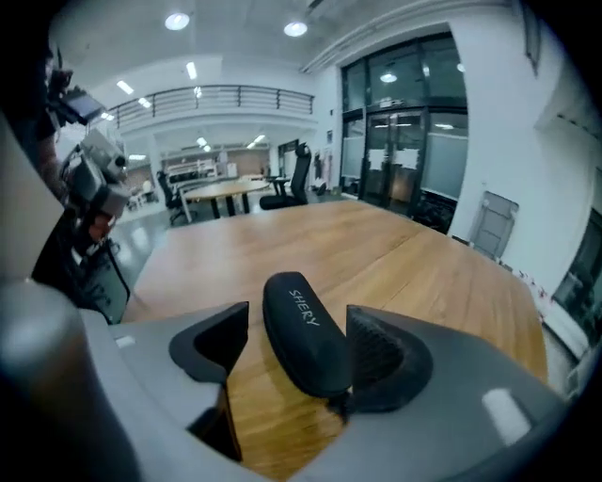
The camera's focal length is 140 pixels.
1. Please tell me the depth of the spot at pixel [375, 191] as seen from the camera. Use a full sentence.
The z-distance from the camera to the spot at pixel [375, 191] is 123.8 inches.
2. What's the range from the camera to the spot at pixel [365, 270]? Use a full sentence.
The depth at the spot at pixel [365, 270] is 9.9 inches.
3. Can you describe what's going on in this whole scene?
A gripper with dark-tipped fingers is reaching over a wooden table in a bright, white-walled indoor space. Behind the table are office chairs, another table, and dark-framed glass doors, with a railed upper level overhead. Some robotic-looking equipment is visible on the left.
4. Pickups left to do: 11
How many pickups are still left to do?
There are 11 pickups left to do.
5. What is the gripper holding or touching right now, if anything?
A black glasses-style case
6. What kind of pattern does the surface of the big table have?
The tabletop has a light brown wood-grain pattern.
